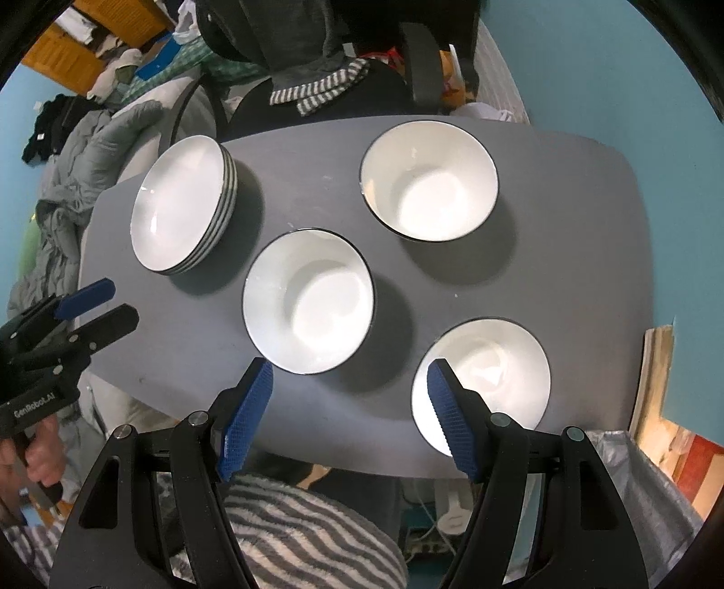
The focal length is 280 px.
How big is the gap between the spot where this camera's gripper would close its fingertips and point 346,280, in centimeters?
12.9

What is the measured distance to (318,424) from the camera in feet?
0.84

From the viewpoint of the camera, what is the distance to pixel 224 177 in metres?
0.24

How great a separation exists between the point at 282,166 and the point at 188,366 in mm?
267

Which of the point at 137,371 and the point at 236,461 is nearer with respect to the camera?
the point at 236,461

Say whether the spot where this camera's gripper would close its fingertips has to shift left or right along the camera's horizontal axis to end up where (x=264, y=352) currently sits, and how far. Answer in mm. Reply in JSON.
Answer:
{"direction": "left", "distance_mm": 71}

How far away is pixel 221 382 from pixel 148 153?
3.103 ft

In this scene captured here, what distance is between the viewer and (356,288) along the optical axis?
9.65 inches

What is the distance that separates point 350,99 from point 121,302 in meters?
0.60

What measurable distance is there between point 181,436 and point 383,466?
23.4 cm

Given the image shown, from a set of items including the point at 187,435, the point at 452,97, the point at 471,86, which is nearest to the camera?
the point at 187,435

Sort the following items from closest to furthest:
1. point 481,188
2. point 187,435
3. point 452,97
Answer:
point 187,435, point 481,188, point 452,97

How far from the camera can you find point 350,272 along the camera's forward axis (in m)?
0.25

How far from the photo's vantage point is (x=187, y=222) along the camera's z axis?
29.6cm

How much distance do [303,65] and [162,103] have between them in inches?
25.84

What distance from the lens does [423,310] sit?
243 millimetres

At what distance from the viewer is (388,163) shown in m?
0.22

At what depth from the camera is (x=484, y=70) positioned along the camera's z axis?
25.26 inches

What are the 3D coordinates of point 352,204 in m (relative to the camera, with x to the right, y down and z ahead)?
(0.001, -0.087, 0.264)

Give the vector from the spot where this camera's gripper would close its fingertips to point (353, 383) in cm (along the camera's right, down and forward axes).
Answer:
(0.1, 4.7, 12.3)

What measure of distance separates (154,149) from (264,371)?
42.46 inches

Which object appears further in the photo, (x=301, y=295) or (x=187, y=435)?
(x=301, y=295)

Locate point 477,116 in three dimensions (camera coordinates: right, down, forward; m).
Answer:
(0.312, -0.440, 0.537)

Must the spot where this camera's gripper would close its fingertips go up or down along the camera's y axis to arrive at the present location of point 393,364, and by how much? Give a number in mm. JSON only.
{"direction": "down", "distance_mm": 27}

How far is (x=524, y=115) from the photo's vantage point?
49.0cm

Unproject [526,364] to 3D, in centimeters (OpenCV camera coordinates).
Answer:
(13.4, 5.4, 17.8)
